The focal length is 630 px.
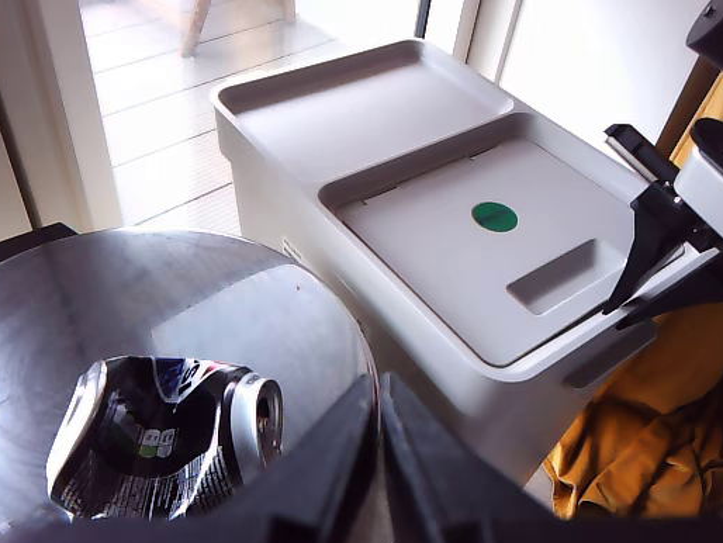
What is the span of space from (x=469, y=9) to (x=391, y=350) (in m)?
0.723

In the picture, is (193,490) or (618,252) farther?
(618,252)

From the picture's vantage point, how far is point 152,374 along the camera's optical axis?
0.342 m

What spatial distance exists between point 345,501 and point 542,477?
107.2 cm

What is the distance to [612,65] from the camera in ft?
2.921

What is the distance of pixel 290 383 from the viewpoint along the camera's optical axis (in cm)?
38.9

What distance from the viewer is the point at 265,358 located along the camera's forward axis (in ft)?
1.321

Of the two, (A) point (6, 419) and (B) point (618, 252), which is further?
(B) point (618, 252)

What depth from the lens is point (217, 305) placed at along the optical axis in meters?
0.431

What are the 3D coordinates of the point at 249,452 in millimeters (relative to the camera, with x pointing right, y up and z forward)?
(-51, -82, 291)

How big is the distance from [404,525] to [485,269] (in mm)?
369

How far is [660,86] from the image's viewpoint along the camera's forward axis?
85.1 cm

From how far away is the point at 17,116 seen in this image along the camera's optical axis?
506 millimetres

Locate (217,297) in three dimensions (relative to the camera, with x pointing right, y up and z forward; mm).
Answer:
(-99, -18, 436)

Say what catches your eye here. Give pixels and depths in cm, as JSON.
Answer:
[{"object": "can", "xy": [163, 436], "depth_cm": 32.1}, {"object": "recycling bin", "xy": [360, 123], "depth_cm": 58.4}]

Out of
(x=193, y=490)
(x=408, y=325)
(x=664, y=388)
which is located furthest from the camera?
(x=664, y=388)

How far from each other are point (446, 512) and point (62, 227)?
49.0 cm

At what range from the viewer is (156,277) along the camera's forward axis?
444 mm
